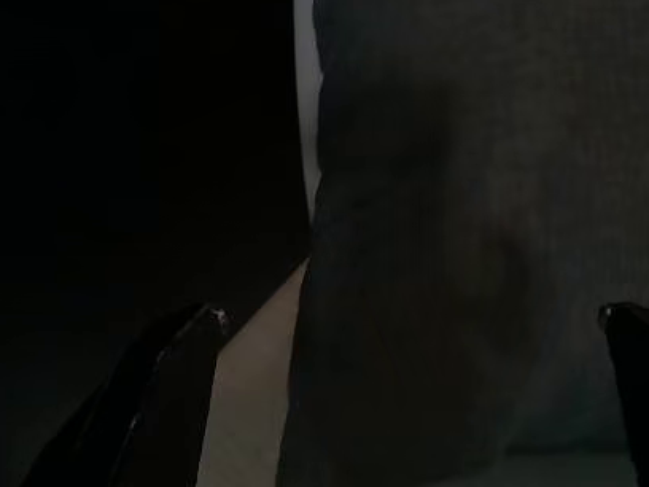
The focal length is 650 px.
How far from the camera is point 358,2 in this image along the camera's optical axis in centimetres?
29.0

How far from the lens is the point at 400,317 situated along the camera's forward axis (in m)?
0.232

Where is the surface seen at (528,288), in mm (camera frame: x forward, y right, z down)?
(207, 67, 15)

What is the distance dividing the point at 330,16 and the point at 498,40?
0.100m

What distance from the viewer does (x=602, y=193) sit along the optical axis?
0.210 m

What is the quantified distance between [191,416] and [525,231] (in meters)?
0.144

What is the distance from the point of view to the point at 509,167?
0.714 ft

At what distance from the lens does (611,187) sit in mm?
211

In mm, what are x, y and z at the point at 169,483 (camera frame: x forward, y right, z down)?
(87, -21, 32)

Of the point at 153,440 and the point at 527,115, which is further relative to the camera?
the point at 527,115

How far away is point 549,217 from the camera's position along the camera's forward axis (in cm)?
21.0

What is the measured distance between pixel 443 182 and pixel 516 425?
0.088 meters

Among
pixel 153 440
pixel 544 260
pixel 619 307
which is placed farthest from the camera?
pixel 544 260

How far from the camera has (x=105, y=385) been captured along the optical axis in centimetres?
8.4

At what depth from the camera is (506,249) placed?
212 mm

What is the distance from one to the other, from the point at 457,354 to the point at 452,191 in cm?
5.6

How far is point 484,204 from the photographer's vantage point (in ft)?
0.714

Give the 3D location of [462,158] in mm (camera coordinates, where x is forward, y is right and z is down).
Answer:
(226, 48, -30)

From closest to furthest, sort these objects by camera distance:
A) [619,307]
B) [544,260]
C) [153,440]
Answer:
1. [153,440]
2. [619,307]
3. [544,260]

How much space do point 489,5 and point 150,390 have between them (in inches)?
8.41

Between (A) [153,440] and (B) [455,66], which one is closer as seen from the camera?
(A) [153,440]

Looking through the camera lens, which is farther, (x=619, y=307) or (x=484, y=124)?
(x=484, y=124)

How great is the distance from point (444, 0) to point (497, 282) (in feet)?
0.385
